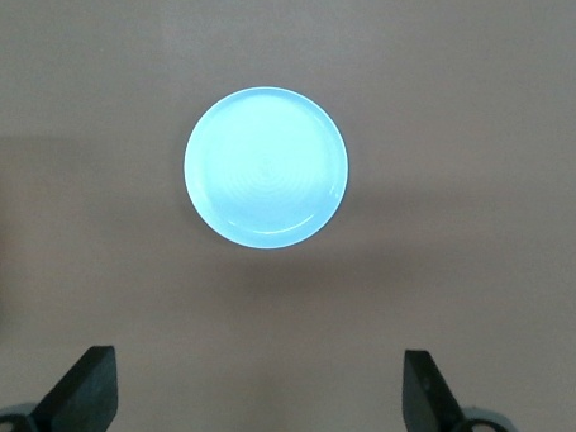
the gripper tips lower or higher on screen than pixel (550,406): higher
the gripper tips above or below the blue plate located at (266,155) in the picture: below
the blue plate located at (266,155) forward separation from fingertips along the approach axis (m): 0.41
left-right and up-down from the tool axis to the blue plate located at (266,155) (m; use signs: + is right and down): (-0.02, -0.04)
